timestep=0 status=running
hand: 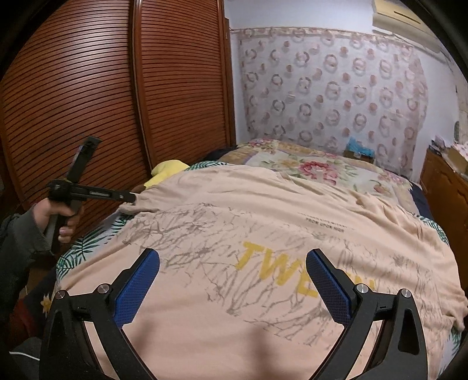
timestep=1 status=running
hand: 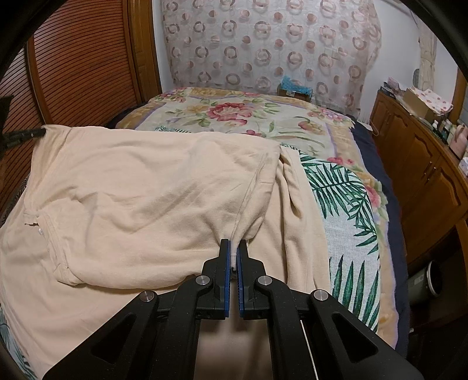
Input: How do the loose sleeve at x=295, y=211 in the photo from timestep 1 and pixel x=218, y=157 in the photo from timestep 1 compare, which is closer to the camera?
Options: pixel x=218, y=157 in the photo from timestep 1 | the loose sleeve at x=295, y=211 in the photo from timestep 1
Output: the loose sleeve at x=295, y=211 in the photo from timestep 1
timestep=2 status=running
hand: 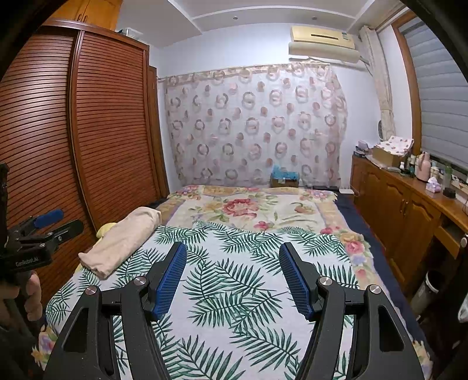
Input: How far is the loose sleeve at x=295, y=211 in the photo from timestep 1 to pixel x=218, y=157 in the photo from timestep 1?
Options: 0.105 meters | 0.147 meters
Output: 0.105 meters
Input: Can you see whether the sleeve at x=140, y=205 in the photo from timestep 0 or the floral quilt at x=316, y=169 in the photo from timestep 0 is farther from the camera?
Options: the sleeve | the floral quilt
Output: the floral quilt
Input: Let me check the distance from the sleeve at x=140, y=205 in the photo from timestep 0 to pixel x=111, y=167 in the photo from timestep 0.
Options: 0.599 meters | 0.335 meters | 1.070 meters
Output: 0.599 meters
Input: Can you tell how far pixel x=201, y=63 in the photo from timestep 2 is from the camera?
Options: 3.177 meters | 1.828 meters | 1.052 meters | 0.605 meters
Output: 1.828 meters
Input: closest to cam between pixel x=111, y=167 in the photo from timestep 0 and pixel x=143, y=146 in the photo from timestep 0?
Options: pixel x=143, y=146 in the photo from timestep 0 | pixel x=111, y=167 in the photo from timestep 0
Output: pixel x=111, y=167 in the photo from timestep 0
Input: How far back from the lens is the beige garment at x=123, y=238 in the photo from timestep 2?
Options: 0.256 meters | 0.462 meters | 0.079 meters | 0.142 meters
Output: 0.462 meters
